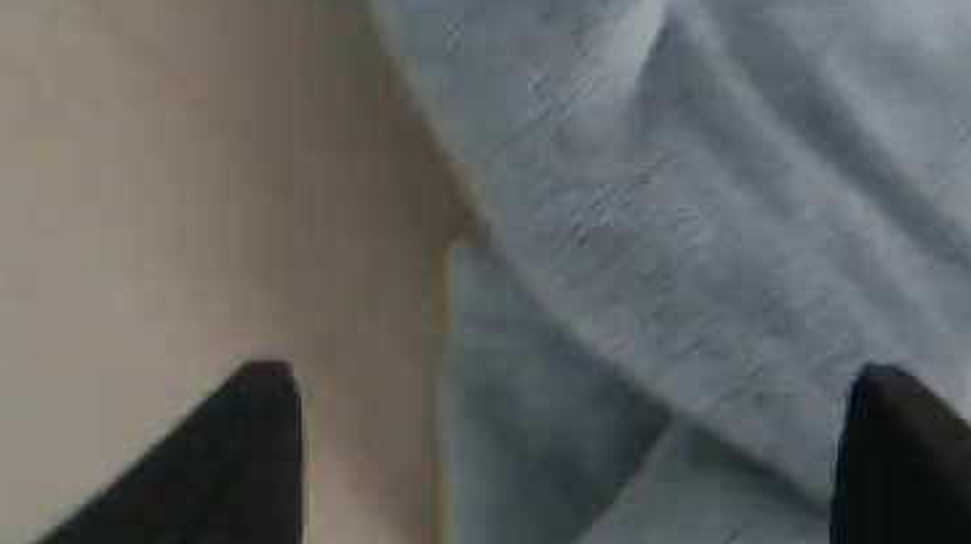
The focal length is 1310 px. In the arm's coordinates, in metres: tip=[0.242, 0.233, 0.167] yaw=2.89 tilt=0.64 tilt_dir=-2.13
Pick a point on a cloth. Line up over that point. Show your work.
Cloth: pixel (809, 76)
Going straight down, the gripper lands at: (389, 446)
Error right in the image ≈ 0.098 m
Error up in the image ≈ 0.091 m
Image right, in the arm's axes = (cos(yaw), sin(yaw)) = (cos(2.89), sin(2.89)) = (-0.969, 0.249)
Image up, in the arm's axes = (-sin(yaw), cos(yaw)) = (-0.249, -0.969)
Move = error right × image right + error up × image up = 0.098 × (-0.969, 0.249) + 0.091 × (-0.249, -0.969) = (-0.118, -0.064) m
Target = tip + move = (0.242, 0.233) + (-0.118, -0.064) = (0.124, 0.169) m
Distance to move = √((-0.118)² + (-0.064)²) = 0.134 m
Lined up before moving (within 0.02 m)? 0.134 ≥ 0.02, so no
